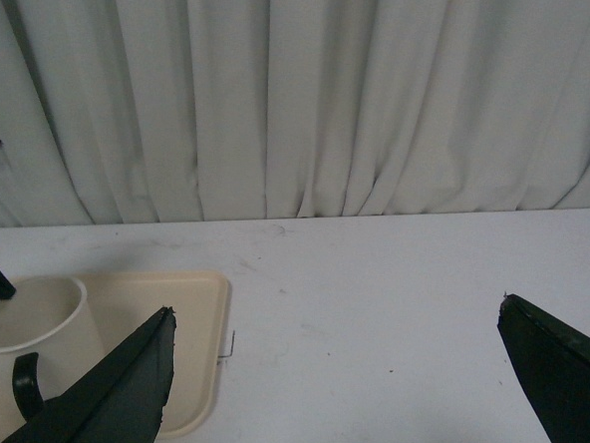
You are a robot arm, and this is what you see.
The bare tabletop located at (x=388, y=295) lies at roughly 19.4 inches from the camera.
The range from the camera to the point at (x=350, y=220) is 25.2 inches.
The estimated depth of the point at (x=261, y=272) from the camera is 20.8 inches.
The estimated depth of the point at (x=295, y=393) from the camera is 14.7 inches.
